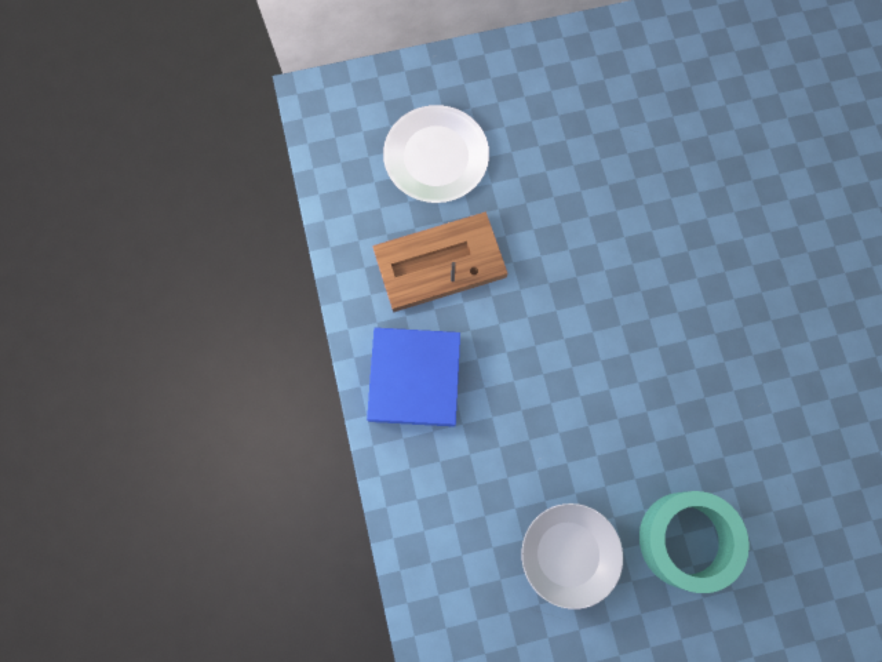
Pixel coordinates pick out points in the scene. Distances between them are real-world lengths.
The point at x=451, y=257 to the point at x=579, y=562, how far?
39.2 centimeters
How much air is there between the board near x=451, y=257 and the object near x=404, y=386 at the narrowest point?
2.6 centimeters
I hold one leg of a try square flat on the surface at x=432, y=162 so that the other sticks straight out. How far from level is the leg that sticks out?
90°
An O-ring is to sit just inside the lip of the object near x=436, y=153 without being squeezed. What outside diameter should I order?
12.8 centimeters
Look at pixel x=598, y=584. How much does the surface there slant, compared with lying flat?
48°
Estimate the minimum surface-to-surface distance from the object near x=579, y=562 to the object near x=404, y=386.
13.8 centimeters
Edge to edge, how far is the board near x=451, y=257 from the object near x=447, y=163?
3.0 centimeters
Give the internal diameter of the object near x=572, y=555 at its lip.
11.0 centimeters
